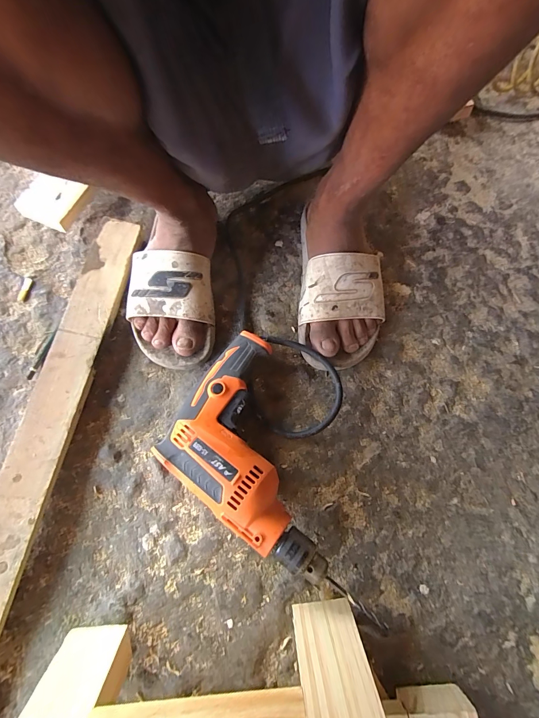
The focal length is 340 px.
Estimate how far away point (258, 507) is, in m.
0.324
